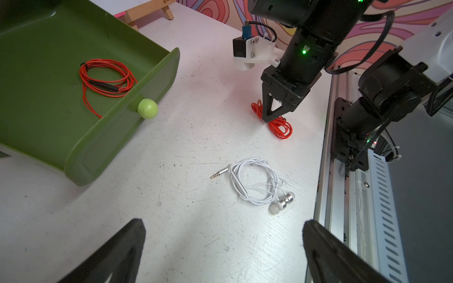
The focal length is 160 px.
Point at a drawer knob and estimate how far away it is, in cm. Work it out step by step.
Pixel: (147, 109)
Opposite edges: (143, 117), (152, 100)
Span in pixels = sqrt((152 - 143)^2 + (117 - 100)^2) = 19 px
Physical span: about 2.3 cm
Distance = focal length * physical span / span in pixels = 160 * 2.3 / 19 = 19.4 cm
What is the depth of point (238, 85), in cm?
38.2
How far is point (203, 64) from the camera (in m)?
0.405
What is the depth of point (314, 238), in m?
0.085
